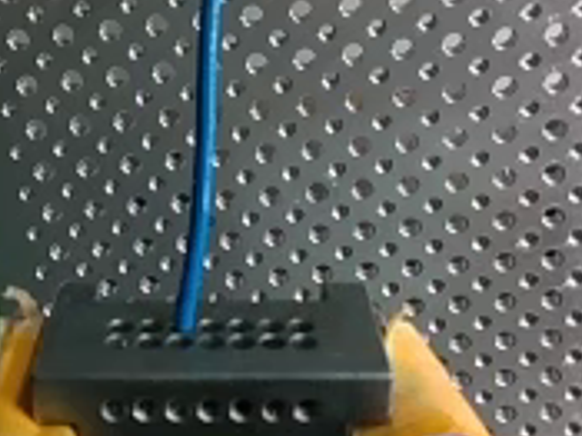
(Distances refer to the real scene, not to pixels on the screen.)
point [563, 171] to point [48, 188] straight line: 23 centimeters.
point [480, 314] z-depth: 47 centimeters.
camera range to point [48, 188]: 44 centimeters.
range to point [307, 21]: 41 centimeters.
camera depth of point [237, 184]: 44 centimeters.
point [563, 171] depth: 44 centimeters.
